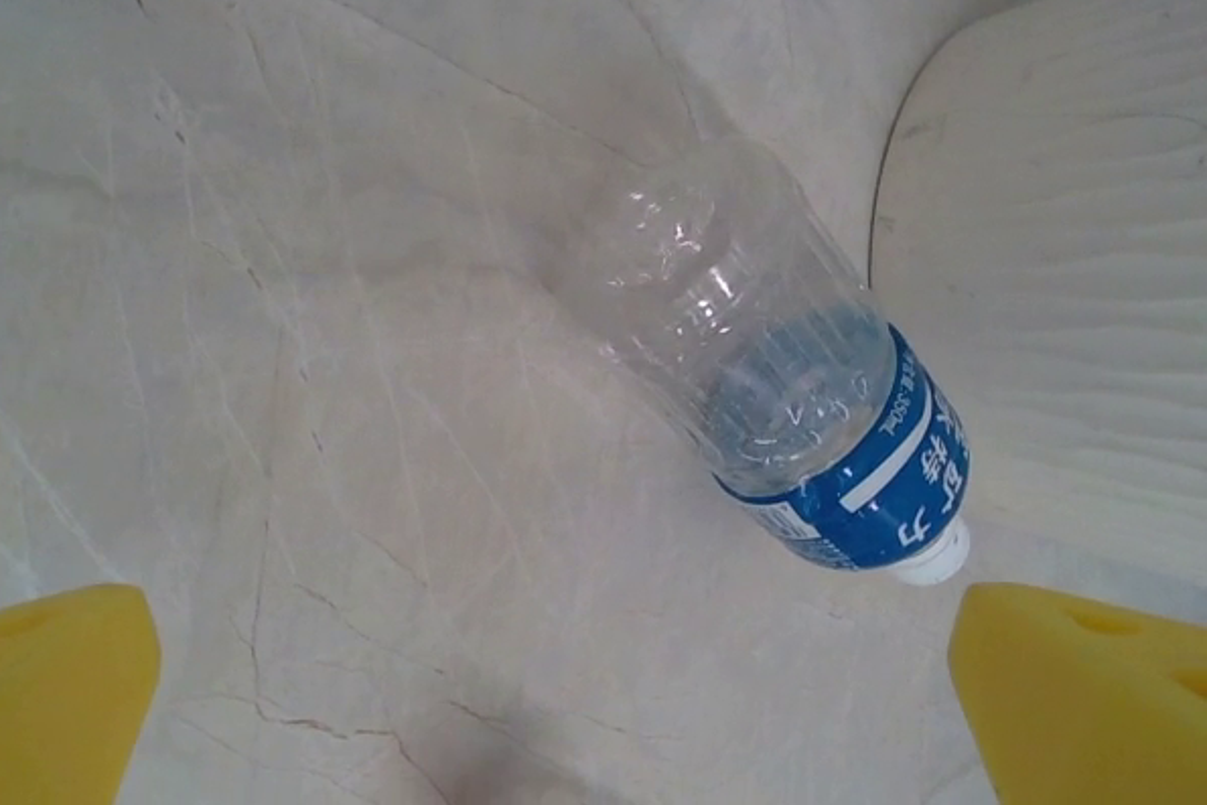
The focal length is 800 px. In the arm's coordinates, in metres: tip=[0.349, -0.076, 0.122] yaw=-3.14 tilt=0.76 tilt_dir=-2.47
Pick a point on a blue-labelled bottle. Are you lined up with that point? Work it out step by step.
Blue-labelled bottle: at (784, 368)
Spot straight below the gripper: (271, 482)
Error right in the picture: about 0.118 m
Error up in the picture: about 0.022 m
Picture right, in the arm's axes = (cos(yaw), sin(yaw)) = (cos(-3.14), sin(-3.14)) = (-1.000, -0.002)
Picture up, in the arm's axes = (-sin(yaw), cos(yaw)) = (0.002, -1.000)
Move = error right * picture right + error up * picture up = 0.118 * (-1.000, -0.002) + 0.022 * (0.002, -1.000) = (-0.118, -0.022) m
Target = tip + move = (0.349, -0.076) + (-0.118, -0.022) = (0.231, -0.098) m
Distance to move = sqrt((-0.118)^2 + (-0.022)^2) = 0.120 m
Lined up (within 0.02 m)? 0.120 >= 0.02, so no
